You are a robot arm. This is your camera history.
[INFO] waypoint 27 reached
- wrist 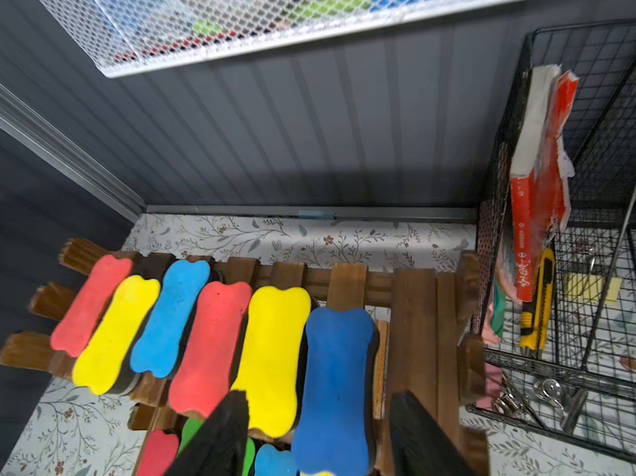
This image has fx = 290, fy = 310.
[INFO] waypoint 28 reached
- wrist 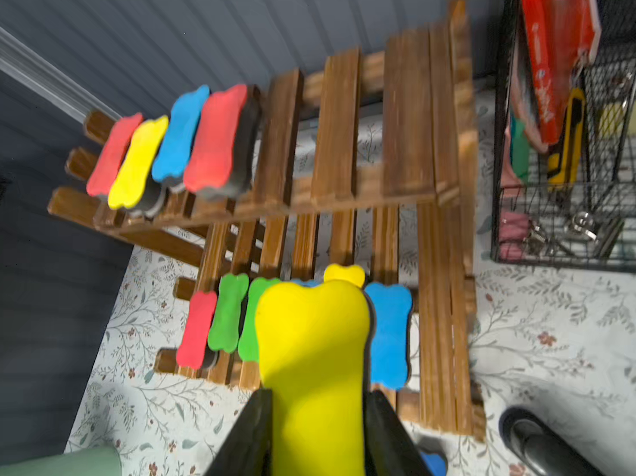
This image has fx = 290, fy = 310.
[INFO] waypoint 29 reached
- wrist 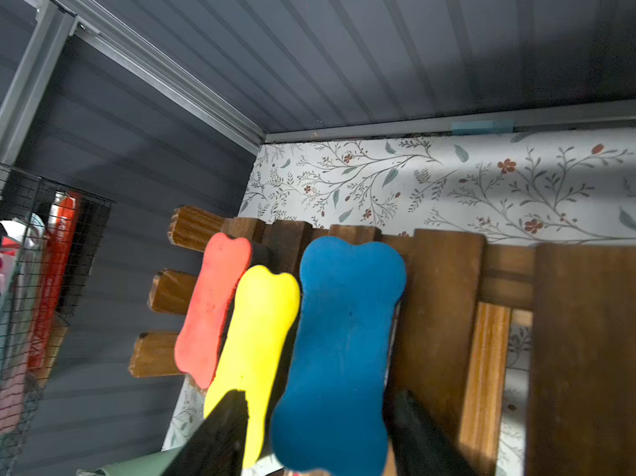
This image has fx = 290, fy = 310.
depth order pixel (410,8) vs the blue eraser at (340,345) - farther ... Pixel (410,8).
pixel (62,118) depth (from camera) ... 0.46 m.
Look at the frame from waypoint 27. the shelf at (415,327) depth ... 0.16 m.
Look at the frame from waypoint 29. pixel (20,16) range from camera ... 0.42 m.
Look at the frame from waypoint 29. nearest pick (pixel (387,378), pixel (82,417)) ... Pixel (387,378).
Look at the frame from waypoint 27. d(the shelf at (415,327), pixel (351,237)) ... 0.36 m.
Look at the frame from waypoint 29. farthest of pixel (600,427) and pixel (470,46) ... Pixel (470,46).
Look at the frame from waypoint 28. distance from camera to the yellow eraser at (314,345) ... 0.09 m.
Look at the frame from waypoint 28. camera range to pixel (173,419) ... 0.48 m.
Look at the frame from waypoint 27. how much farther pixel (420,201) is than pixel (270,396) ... 0.36 m.
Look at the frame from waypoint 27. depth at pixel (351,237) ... 0.52 m.
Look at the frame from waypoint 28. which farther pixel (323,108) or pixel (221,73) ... Pixel (221,73).
